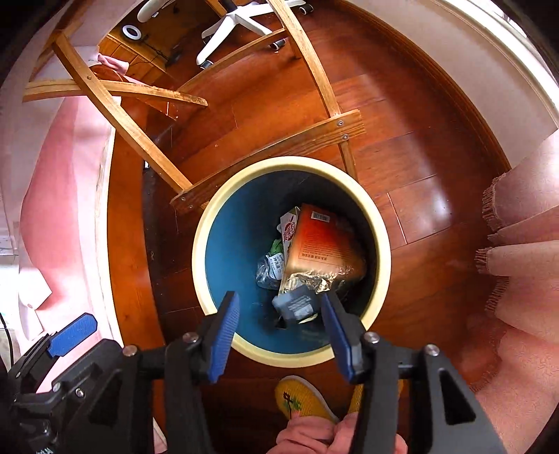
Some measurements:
depth at the bin located at (379, 224) = 20 cm
range the spot at pixel (422, 228) to the bin located at (379, 224) = 29 cm
measured depth of the spot at pixel (362, 261) = 30 cm
distance from camera to the spot at pixel (254, 124) = 56 cm
the spot at pixel (410, 309) distance to camera = 40 cm
the spot at pixel (422, 228) range from camera = 40 cm
